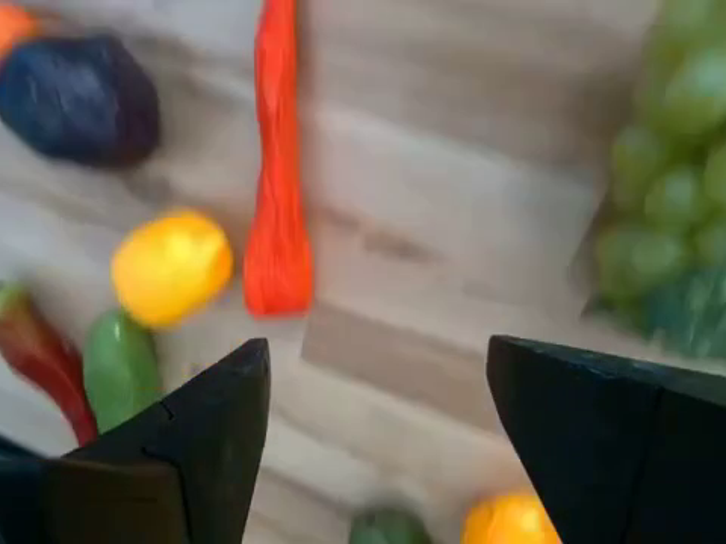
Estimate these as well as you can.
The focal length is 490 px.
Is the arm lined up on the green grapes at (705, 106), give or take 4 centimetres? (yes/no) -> no
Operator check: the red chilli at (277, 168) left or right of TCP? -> left
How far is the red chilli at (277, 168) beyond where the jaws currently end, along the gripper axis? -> 11.0 centimetres
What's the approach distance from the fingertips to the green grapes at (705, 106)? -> 3.2 centimetres
